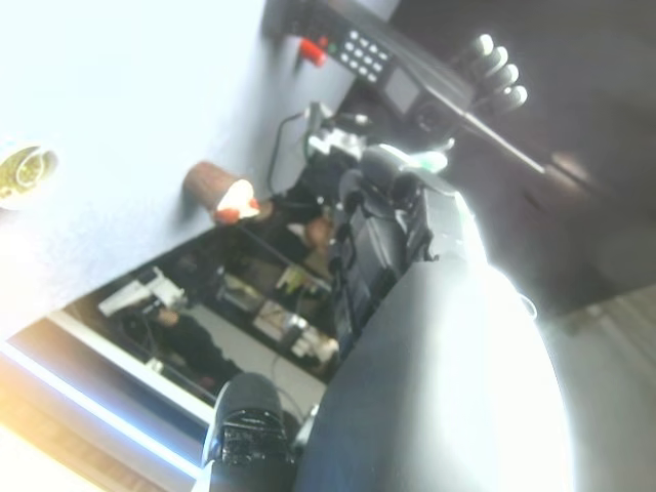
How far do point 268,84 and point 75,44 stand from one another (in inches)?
9.99

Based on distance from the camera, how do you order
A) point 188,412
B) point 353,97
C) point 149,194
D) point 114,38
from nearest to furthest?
point 114,38 < point 149,194 < point 188,412 < point 353,97

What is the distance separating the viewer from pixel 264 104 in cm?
44.3

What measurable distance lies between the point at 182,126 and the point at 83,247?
14.3cm

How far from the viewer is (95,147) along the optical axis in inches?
9.67

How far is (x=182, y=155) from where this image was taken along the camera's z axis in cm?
35.1

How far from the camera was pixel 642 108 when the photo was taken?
0.651m

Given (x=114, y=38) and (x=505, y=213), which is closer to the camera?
(x=114, y=38)

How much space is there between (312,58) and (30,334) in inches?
22.65

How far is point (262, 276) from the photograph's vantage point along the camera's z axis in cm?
73.1

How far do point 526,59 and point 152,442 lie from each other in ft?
3.076

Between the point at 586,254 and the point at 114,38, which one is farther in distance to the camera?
the point at 586,254

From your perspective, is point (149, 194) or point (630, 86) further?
point (630, 86)

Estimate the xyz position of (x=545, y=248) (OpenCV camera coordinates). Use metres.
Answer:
(0.513, -0.036, 0.891)

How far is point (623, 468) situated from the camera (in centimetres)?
119.0

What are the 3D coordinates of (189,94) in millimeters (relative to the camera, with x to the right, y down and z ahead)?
(-145, -150, 301)

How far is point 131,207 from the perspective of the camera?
0.329 metres

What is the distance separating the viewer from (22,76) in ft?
0.567

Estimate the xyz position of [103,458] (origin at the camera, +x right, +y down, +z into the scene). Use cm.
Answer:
(-31.7, 25.1, 42.4)

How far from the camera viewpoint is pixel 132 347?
56.2cm

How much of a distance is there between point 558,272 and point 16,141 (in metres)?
1.052

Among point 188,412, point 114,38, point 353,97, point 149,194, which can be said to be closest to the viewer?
point 114,38

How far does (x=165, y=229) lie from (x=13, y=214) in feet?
0.634
